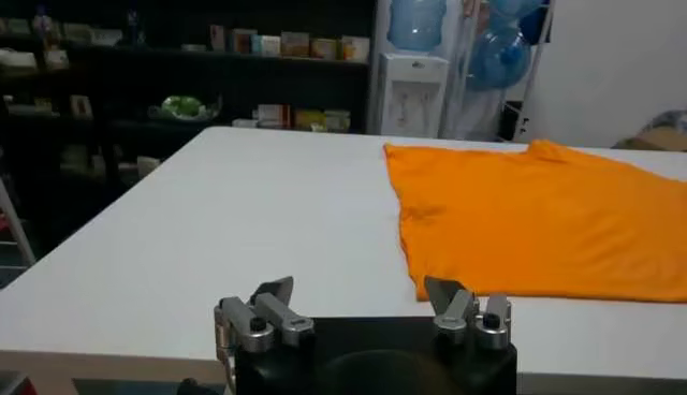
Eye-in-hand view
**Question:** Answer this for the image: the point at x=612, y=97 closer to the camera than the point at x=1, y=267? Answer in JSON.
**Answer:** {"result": false}

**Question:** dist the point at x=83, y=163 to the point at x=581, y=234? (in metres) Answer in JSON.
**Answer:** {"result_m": 2.48}

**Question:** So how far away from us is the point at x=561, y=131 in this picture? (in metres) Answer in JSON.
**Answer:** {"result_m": 2.20}

